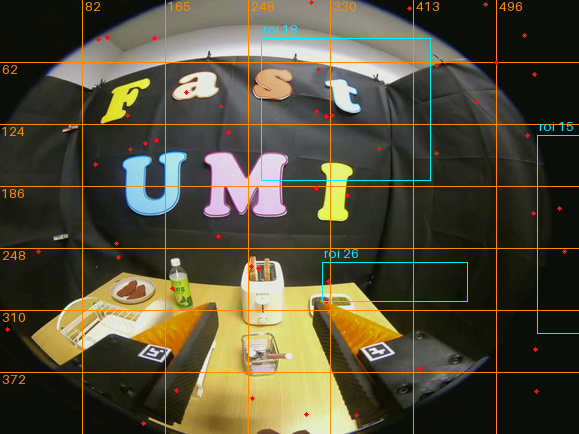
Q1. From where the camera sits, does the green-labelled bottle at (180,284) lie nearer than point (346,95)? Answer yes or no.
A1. yes

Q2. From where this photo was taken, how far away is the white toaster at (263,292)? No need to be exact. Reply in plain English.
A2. In camera coordinates, the white toaster at (263,292) has a depth of 18 in.

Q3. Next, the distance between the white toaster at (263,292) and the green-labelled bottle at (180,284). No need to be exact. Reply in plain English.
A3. The distance from the white toaster at (263,292) to the green-labelled bottle at (180,284) is 11 in.

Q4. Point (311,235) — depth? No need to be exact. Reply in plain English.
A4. The camera sees point (311,235) at a depth of 34 in.

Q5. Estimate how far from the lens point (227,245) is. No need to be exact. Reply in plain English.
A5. Point (227,245) is at a depth of 31 in.

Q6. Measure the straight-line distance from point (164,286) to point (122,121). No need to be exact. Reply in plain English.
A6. The segment joining point (164,286) and point (122,121) has a length of 38 in.

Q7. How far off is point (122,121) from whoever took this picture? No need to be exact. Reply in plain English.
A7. Seen from the camera, point (122,121) lies at a depth of 24 in.

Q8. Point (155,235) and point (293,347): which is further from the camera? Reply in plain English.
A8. In this photo, of point (155,235) and point (293,347), the more distant one is point (155,235).

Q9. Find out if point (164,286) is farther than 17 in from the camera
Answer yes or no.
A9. yes

